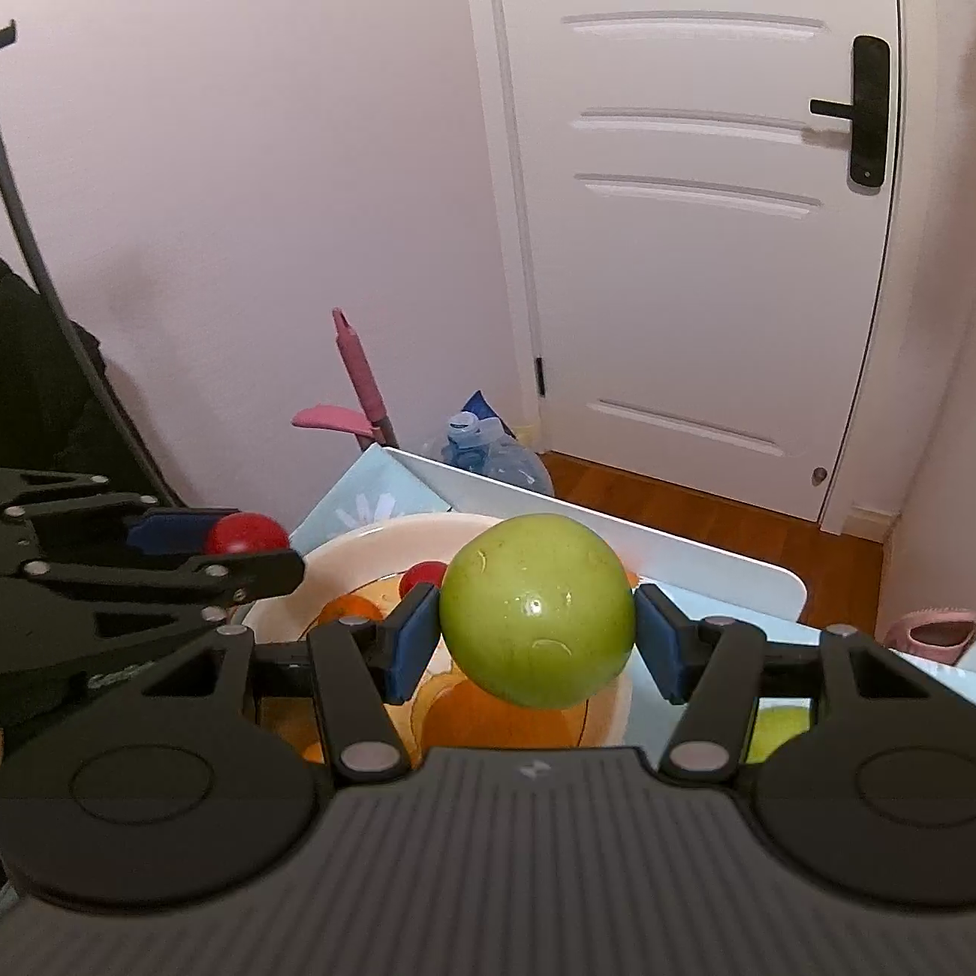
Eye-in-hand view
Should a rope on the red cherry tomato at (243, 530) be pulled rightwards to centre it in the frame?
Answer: Yes
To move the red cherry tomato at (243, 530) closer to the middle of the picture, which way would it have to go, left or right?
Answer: Right
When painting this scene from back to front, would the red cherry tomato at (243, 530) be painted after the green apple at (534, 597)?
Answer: No
